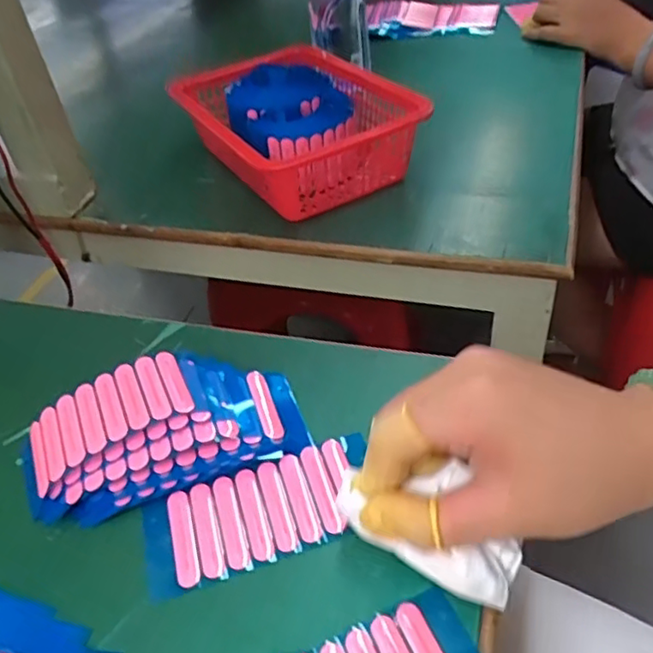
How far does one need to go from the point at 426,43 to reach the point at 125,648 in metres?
0.739

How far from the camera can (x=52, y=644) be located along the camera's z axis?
26.3 centimetres

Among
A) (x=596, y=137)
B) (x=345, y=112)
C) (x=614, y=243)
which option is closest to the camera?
(x=345, y=112)

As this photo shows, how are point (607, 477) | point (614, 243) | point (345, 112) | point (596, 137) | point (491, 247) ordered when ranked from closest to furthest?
point (607, 477) → point (491, 247) → point (345, 112) → point (614, 243) → point (596, 137)

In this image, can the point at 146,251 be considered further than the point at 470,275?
Yes

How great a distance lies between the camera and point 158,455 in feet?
1.023

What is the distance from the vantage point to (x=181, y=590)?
0.281 metres

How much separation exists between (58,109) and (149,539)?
367 mm

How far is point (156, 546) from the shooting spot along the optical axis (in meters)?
0.300

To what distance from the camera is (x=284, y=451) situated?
0.324 metres

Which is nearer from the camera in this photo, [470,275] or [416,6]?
[470,275]

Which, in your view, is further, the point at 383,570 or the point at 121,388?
the point at 121,388

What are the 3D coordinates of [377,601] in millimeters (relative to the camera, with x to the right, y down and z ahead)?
(22, 119, 268)

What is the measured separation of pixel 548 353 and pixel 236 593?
949 mm

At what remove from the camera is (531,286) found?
1.424 ft

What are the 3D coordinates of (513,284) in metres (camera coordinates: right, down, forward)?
(0.133, -0.030, 0.438)

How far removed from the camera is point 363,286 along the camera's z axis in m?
0.484

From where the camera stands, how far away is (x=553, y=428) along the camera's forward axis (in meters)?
0.226

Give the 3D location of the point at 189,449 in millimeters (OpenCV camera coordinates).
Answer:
(-70, 63, 315)

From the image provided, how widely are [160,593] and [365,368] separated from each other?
16.4 cm

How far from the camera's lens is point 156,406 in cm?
32.3

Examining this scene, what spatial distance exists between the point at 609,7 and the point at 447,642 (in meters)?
0.681

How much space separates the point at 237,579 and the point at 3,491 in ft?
0.481
